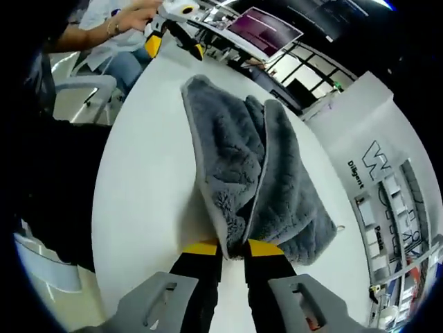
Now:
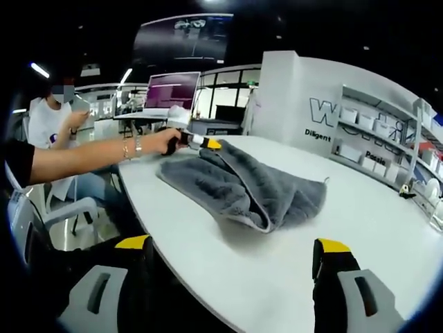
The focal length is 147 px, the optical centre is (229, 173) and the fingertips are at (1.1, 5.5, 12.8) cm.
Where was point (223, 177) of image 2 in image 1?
[250, 137]
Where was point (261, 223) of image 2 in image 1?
[235, 242]
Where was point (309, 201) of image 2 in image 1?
[313, 243]
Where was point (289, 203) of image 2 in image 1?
[294, 233]
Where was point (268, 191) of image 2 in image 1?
[280, 197]
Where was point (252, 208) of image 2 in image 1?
[244, 210]
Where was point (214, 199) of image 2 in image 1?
[216, 154]
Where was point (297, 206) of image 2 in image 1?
[297, 241]
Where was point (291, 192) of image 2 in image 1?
[306, 217]
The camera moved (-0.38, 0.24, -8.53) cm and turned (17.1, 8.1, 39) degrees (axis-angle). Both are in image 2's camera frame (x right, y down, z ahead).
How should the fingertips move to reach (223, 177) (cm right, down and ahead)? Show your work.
Same point in image 1: (250, 137)
Lens distortion: small
Corrected for the turn = (250, 137) rotated by (-17.1, -8.1, -39) degrees = (218, 180)
Shift in x = 218 - 223 = -5 px, too small to triangulate
Estimated depth: about 30.6 cm
Right of the camera = (x - centre x) * depth / focal length = (223 - 229) * 30.6 / 147 = -1.2 cm
Down from the camera = (y - centre y) * depth / focal length = (177 - 173) * 30.6 / 147 = 0.8 cm
Offset = (right, down, depth) - fingertips = (-1.2, 0.8, 30.6) - (1.1, 5.5, 12.8) = (-2.3, -4.7, 17.8) cm
Between the fingers? no
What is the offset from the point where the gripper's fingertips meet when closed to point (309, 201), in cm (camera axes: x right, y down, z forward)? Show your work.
Same point in image 1: (313, 243)
Lens distortion: too large to triangulate
Estimated depth: about 22.1 cm
Right of the camera: about 13.6 cm
Down from the camera: about 4.8 cm
Offset = (right, down, depth) - fingertips = (13.6, 4.8, 22.1) - (1.1, 5.5, 12.8) = (12.5, -0.7, 9.3) cm
Between the fingers? no
